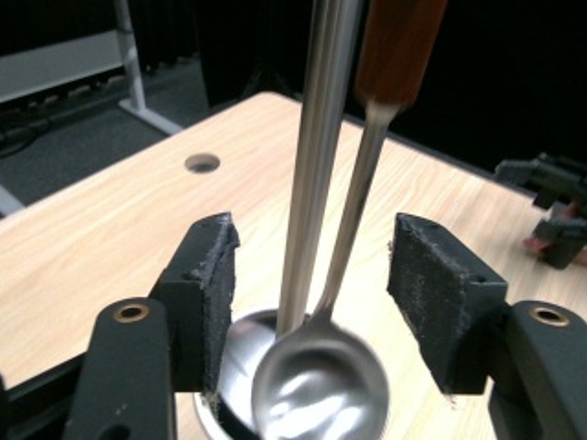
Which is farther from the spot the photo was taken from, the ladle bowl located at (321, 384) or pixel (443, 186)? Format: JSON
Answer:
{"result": "pixel (443, 186)"}
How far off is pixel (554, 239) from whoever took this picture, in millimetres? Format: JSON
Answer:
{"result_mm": 368}
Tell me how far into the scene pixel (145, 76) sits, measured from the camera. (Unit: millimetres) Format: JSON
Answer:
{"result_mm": 2253}
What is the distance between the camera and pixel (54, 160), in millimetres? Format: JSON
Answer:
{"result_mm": 1583}
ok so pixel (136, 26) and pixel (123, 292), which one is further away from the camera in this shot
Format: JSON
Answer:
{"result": "pixel (136, 26)"}
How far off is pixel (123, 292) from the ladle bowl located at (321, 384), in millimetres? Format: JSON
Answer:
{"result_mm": 259}
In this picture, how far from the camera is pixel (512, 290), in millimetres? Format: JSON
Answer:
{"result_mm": 437}
